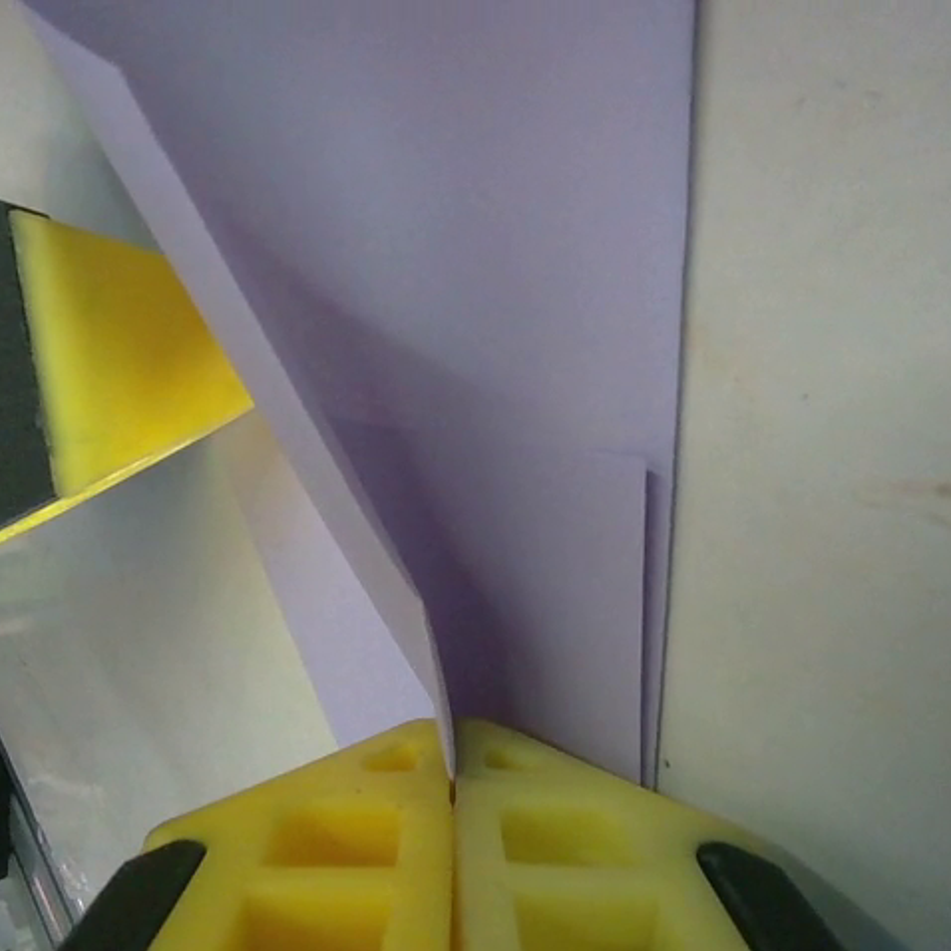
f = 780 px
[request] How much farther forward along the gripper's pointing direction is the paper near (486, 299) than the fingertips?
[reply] 1.7 cm
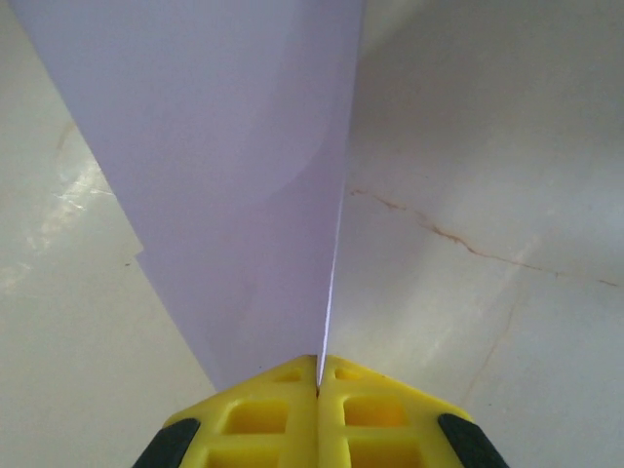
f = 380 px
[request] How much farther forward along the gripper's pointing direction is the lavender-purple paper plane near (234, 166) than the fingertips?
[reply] 3.4 cm
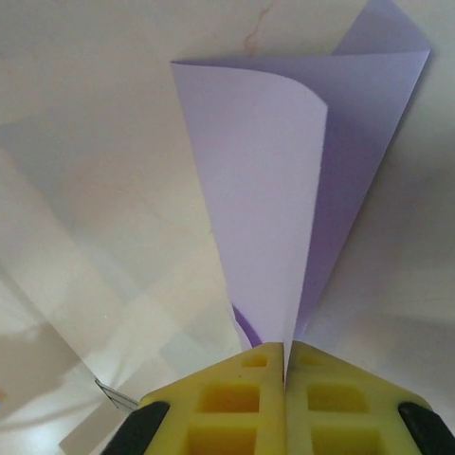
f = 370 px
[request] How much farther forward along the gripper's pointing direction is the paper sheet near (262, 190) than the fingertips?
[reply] 4.5 cm
